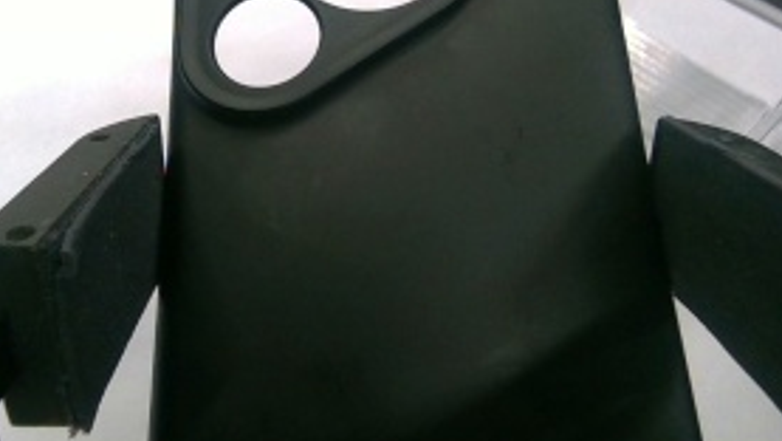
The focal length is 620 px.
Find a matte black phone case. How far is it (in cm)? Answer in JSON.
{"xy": [419, 332], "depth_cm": 8.2}
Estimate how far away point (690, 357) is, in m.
0.20
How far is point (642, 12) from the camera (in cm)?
35.3
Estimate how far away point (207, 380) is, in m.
0.08
